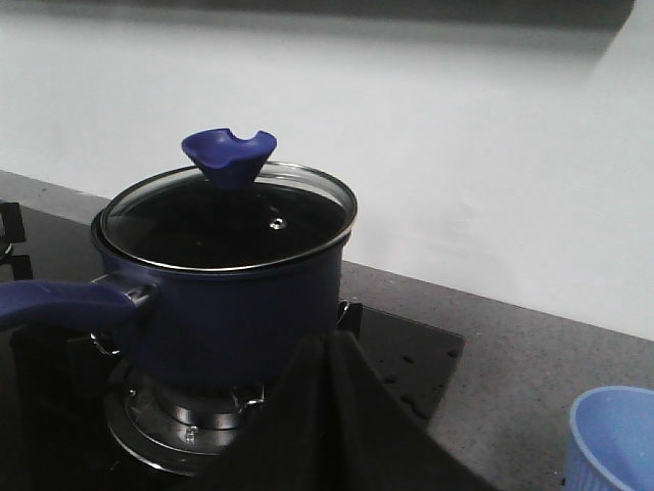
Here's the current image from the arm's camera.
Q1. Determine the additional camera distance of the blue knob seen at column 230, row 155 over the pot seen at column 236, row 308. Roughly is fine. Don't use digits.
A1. five centimetres

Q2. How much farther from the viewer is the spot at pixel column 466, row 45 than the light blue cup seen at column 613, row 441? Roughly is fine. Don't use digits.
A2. twenty-four centimetres

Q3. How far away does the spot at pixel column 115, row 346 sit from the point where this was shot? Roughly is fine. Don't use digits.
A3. thirty-six centimetres

